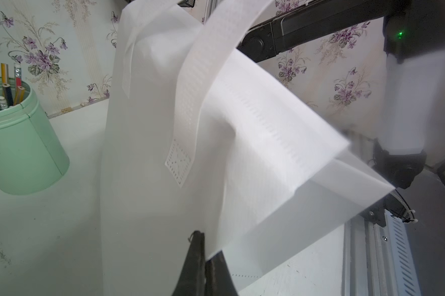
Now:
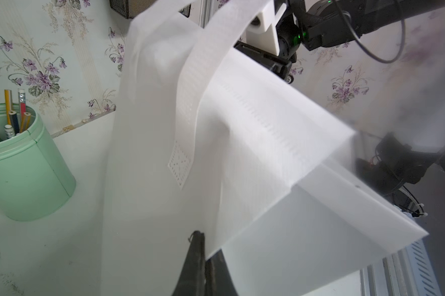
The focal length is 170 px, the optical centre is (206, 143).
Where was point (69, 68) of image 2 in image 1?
[70, 50]
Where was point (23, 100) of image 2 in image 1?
[18, 75]
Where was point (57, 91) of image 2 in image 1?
[56, 72]
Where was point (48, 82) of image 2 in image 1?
[47, 62]
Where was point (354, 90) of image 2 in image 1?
[356, 93]
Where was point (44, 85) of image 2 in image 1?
[44, 65]
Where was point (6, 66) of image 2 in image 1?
[6, 42]
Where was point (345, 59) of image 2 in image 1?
[350, 60]
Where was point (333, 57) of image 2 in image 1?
[337, 58]
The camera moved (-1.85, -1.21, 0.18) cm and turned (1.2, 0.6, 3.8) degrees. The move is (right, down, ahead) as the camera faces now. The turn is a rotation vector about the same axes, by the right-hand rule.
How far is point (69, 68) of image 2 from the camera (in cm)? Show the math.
Same point in image 1: (70, 50)
Lens distortion: small, but non-square pixels can throw off triangulation
Estimated depth ≈ 44.1 cm
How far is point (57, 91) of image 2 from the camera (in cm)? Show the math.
Same point in image 1: (56, 72)
Lens distortion: small
Without the rotation = (56, 72) rotated by (-1.2, -0.6, -3.8) degrees = (50, 86)
Disparity in x = 50 - 57 = -7 px, too small to triangulate
Estimated depth ≈ 43.5 cm
